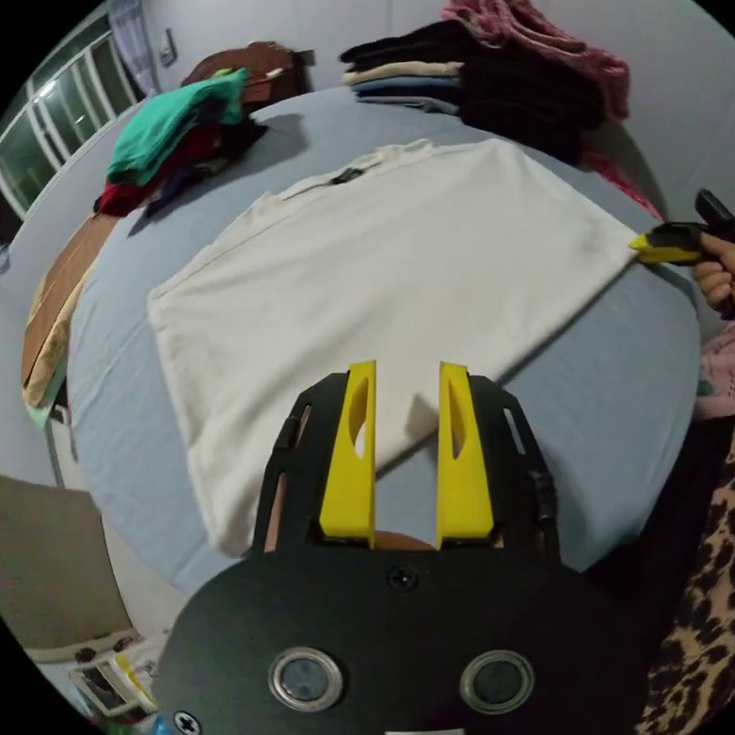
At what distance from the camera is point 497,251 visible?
0.785 feet

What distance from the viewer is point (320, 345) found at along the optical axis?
221 mm

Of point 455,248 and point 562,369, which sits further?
point 455,248

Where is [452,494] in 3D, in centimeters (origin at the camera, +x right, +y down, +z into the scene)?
(2.3, 3.5, 6.6)

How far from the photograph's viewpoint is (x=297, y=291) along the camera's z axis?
24.7 centimetres

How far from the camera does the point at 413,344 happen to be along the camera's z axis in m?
0.21

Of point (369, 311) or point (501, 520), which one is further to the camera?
point (369, 311)

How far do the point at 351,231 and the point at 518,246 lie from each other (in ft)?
0.60

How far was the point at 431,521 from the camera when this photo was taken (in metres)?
0.17

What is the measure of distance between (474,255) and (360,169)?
0.23 metres

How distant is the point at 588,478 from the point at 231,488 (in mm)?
294

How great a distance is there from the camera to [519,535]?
5.3cm

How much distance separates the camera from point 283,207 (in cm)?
31.4

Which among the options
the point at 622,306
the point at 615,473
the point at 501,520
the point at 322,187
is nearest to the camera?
the point at 501,520

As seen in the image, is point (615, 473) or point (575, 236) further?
point (575, 236)

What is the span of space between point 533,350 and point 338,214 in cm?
25.9

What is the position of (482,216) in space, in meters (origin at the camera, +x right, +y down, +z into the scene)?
(0.128, -0.176, 0.260)

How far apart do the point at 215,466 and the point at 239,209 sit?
1.162 ft

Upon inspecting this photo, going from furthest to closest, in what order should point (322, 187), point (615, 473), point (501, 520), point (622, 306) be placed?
point (322, 187), point (622, 306), point (615, 473), point (501, 520)

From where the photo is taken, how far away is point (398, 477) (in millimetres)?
185

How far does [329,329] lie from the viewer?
0.740ft

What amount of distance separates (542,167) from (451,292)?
13.02 inches

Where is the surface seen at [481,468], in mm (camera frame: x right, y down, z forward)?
(34, 30, 71)
